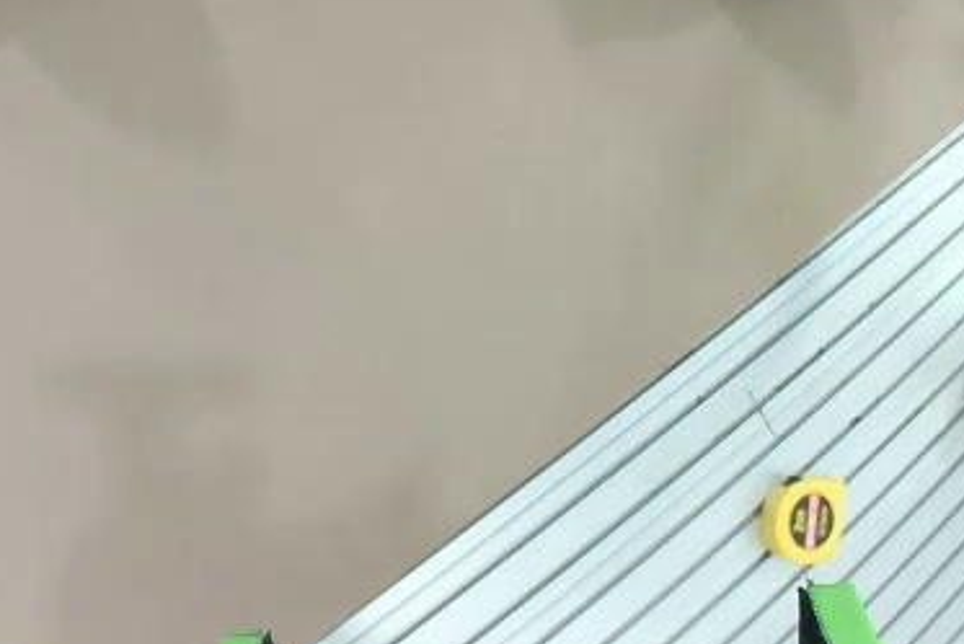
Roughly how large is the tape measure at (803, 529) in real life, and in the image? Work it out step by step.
Physical size ~ 5.9 cm
Edges: (803, 479), (803, 565)
Apparent size = 565 - 479 = 86 px
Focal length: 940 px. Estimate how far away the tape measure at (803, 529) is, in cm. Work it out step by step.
Distance = focal length * physical size / apparent size = 940 * 5.9 / 86 = 64.5 cm
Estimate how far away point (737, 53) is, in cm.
47.4
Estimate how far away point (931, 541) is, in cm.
69.1
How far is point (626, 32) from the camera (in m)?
0.45
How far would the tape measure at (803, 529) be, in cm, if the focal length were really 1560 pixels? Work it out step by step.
Distance = focal length * physical size / apparent size = 1560 * 5.9 / 86 = 107.0 cm
